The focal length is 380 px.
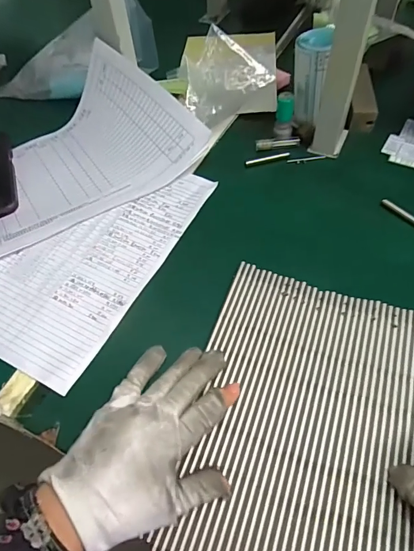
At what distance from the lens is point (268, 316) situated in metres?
0.359

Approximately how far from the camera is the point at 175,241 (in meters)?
0.423

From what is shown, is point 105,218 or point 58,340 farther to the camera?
point 105,218

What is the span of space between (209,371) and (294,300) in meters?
0.112

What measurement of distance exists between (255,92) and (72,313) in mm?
390

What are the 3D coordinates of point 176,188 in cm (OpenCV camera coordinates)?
(-3.7, -10.7, 46.9)

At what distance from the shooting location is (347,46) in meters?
0.384

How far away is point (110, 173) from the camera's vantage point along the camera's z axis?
0.493m

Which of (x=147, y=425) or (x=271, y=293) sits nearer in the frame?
(x=147, y=425)

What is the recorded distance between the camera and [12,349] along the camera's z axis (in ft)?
1.179

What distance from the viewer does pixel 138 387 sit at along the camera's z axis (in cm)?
31.8

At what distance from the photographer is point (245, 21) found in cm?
73.7

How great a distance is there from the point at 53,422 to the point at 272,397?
0.184 m

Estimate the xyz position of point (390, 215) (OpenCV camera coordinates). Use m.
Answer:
(0.209, -0.068, 0.430)

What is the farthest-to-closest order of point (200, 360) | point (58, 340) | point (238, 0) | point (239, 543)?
point (238, 0), point (58, 340), point (200, 360), point (239, 543)

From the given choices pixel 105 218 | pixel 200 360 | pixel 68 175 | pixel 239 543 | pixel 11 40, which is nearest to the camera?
pixel 239 543

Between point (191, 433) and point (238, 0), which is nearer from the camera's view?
point (191, 433)

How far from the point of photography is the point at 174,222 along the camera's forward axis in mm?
439

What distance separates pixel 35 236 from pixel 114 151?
0.159 metres

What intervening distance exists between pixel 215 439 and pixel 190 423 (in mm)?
32

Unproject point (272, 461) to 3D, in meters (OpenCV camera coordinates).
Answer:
(0.050, 0.143, 0.290)

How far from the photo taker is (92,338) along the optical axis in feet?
1.188

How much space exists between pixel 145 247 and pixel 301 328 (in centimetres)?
18.8
